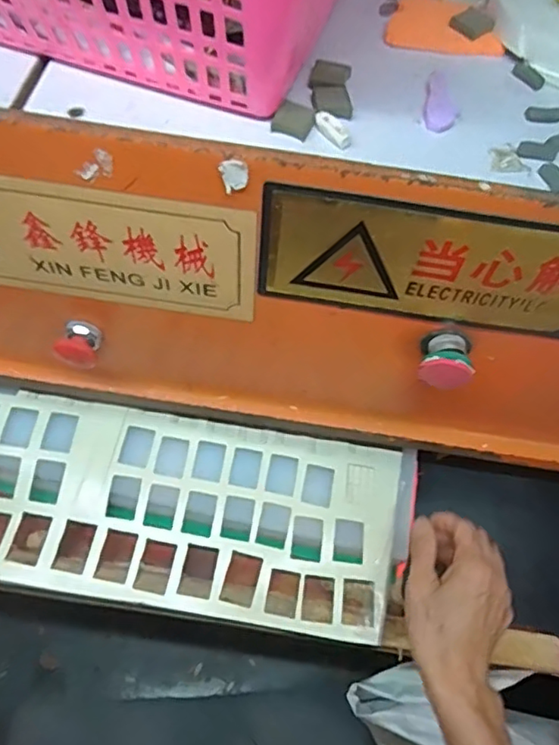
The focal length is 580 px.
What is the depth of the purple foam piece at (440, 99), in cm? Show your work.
Endpoints: (428, 76), (449, 129)
Physical size ≈ 3.8 cm
Size in pixels = √((449 - 428)² + (129 - 76)²) = 57 px
Depth = focal length × physical size / size in pixels = 580 × 3.8 / 57 = 38.7 cm
